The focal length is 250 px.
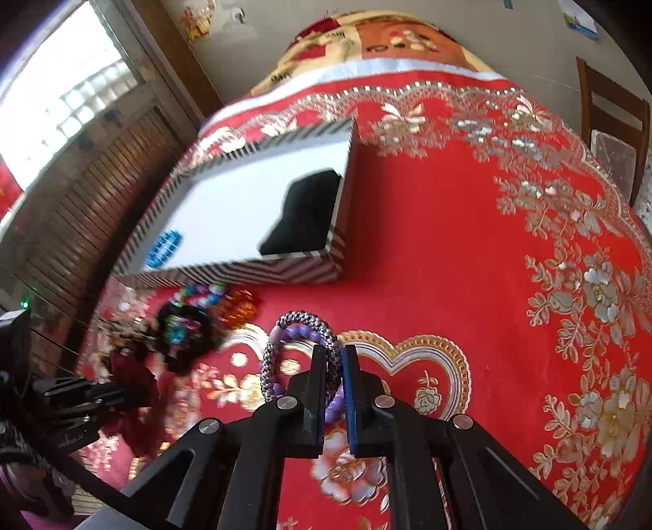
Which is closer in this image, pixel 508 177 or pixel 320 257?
pixel 320 257

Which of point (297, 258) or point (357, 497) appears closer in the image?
point (357, 497)

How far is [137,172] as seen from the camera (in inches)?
19.40

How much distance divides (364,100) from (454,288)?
1.176 feet

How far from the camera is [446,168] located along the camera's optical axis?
0.220m

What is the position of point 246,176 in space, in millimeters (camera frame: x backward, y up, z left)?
(-324, 162, 117)

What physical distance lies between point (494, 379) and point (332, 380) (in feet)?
0.323

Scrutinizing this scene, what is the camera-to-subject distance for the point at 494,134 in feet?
0.762

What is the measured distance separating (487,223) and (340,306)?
14.2 centimetres

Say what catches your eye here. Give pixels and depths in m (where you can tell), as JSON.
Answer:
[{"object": "silver braided bracelet", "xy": [304, 322]}, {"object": "red floral tablecloth", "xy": [469, 245], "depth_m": 0.170}]

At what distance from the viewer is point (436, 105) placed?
11.34 inches

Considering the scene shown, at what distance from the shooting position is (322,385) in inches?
3.58

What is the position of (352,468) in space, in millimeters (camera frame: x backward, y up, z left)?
(-121, -105, -14)

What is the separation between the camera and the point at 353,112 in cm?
33.3

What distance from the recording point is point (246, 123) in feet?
1.348

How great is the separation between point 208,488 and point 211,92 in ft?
3.402

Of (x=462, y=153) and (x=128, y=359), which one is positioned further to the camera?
(x=462, y=153)

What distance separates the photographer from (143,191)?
0.524m
